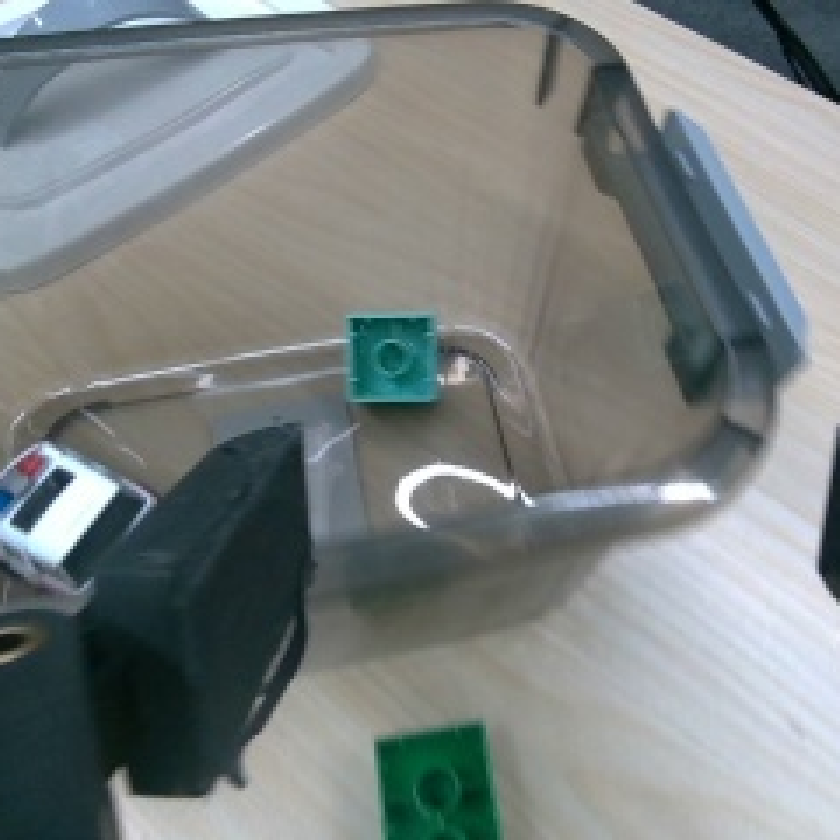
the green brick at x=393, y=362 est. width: 33 millimetres
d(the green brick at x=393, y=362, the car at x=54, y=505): 118 millimetres
